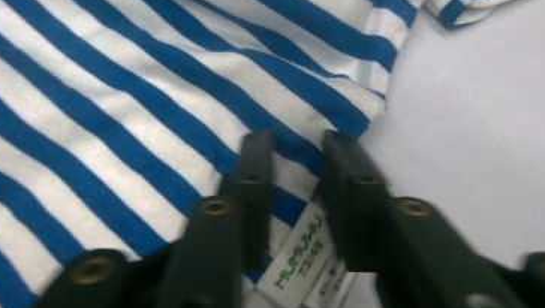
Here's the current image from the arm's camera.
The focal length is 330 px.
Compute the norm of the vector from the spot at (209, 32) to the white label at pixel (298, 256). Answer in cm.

About 7.3 cm.

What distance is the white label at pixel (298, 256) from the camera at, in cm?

About 8.6 cm.

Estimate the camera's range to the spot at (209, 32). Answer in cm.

About 10.3 cm.

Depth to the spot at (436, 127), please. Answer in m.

About 0.114 m.

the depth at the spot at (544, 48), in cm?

About 12.3 cm.

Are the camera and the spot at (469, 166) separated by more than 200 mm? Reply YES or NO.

NO.

